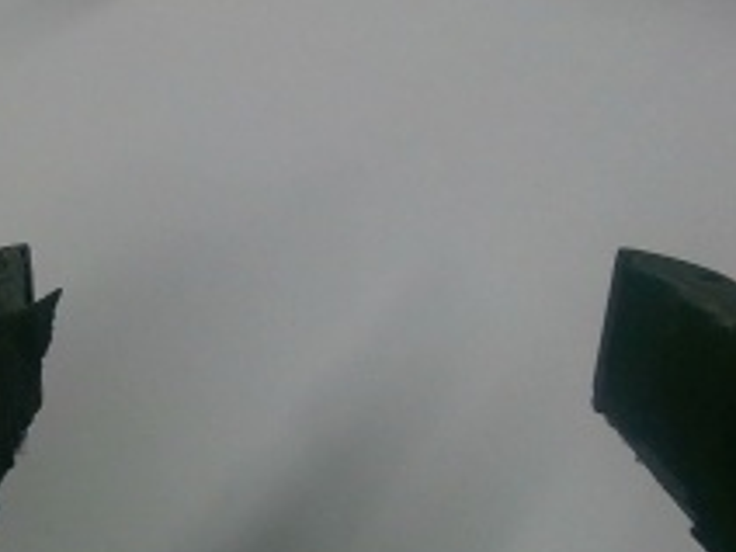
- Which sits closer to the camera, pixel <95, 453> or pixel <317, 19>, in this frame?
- pixel <95, 453>
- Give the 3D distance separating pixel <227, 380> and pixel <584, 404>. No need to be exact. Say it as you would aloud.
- eighty-seven millimetres
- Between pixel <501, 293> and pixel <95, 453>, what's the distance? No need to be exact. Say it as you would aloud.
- one hundred ten millimetres
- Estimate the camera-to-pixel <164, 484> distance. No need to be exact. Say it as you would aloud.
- one hundred fifty-eight millimetres
